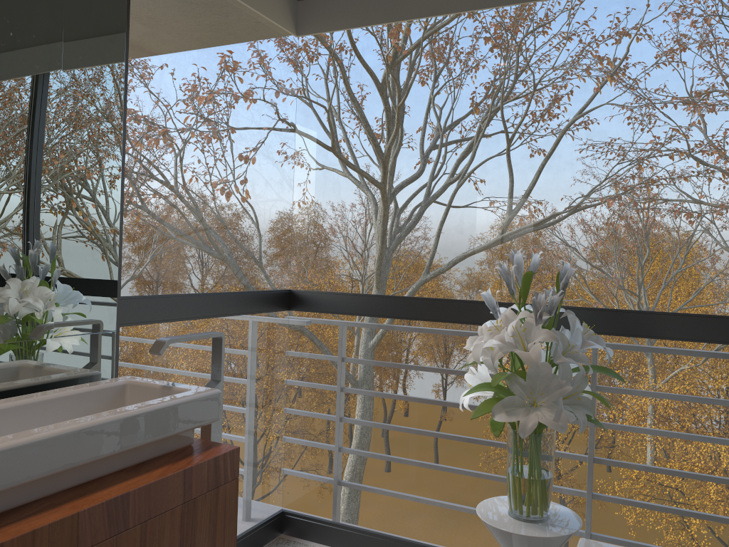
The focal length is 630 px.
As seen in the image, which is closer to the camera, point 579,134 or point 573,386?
point 573,386

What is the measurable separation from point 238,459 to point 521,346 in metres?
0.85

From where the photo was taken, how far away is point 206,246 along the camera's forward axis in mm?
14633

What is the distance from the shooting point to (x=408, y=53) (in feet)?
48.9

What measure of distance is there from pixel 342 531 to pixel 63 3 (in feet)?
7.15

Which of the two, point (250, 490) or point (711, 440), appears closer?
point (711, 440)

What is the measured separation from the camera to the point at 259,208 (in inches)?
203

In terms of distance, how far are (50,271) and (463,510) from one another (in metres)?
5.33

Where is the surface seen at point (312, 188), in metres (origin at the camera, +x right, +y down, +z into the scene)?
(-0.44, -0.67, 5.37)

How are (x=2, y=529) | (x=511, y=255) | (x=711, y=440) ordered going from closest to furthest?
(x=2, y=529)
(x=511, y=255)
(x=711, y=440)

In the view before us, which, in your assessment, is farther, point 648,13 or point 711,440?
point 711,440

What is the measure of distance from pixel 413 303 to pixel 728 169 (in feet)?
44.5

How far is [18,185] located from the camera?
5.18ft

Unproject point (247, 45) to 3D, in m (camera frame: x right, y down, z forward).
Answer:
(-0.95, -1.80, 5.13)

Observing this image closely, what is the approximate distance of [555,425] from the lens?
5.51 ft

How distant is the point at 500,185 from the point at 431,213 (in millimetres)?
599

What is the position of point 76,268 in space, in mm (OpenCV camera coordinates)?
(-803, 5, 1760)

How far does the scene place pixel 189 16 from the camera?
740cm

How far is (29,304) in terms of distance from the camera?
5.30ft

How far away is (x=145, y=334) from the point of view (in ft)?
163

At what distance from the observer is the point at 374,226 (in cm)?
1617

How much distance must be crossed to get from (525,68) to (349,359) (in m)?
9.87

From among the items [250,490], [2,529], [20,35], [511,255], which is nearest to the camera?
[2,529]
